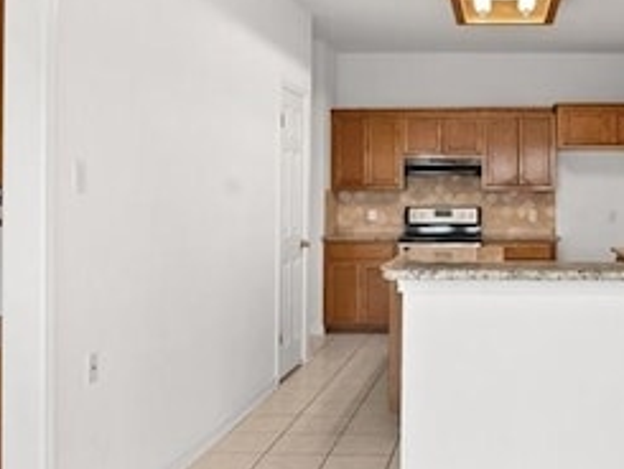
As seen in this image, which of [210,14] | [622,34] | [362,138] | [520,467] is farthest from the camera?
[362,138]

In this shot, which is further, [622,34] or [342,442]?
[622,34]

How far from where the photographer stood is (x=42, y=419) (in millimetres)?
2832

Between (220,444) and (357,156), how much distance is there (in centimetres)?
373

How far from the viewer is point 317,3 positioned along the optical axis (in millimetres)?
5816

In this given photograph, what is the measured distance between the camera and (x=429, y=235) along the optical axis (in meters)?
7.44

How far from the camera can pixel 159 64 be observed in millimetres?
3628

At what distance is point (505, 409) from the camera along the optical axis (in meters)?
2.57

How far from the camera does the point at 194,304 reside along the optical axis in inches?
159

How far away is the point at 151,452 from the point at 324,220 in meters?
4.08

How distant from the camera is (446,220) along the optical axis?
293 inches

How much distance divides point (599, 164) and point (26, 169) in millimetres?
5726

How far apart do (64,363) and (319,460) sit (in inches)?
59.5

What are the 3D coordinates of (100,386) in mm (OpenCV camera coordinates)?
(-740, 550, 3184)

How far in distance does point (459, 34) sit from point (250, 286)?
10.2 feet

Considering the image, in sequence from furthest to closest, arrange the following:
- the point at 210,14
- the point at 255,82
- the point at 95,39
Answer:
the point at 255,82 → the point at 210,14 → the point at 95,39

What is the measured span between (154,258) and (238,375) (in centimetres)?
134

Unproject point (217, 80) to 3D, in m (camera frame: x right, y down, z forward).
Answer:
(-0.46, -0.80, 4.32)

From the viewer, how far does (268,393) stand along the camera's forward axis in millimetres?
5271

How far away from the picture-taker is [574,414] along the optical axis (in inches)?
99.0

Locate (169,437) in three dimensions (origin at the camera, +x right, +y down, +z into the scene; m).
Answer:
(-0.59, 0.89, 3.79)

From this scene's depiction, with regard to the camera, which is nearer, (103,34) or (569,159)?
(103,34)

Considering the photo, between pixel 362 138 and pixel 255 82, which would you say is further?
pixel 362 138
